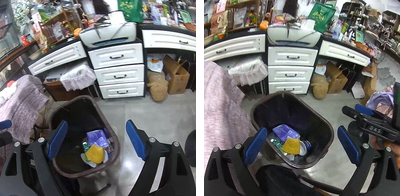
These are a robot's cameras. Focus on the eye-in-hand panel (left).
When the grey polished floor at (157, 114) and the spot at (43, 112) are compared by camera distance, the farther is the spot at (43, 112).
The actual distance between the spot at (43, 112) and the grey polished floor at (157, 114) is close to 1505 millimetres.
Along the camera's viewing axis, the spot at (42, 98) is 360 millimetres out.
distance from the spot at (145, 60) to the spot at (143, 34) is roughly 219 millimetres
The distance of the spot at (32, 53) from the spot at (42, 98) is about 1455 millimetres.
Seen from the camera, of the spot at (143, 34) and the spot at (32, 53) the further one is the spot at (32, 53).
